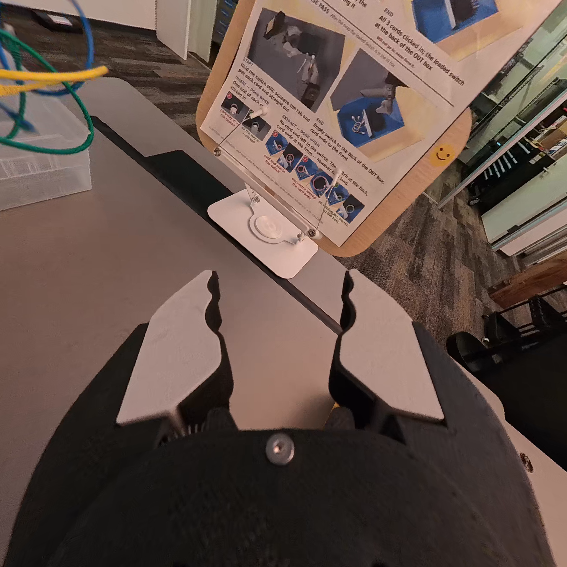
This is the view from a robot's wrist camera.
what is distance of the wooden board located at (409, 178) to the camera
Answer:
~30.8 cm
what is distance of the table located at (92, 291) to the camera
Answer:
~31.9 cm
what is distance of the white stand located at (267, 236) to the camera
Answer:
~50.4 cm
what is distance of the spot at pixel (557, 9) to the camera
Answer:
~361.2 cm
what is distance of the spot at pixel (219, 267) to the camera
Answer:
~42.4 cm
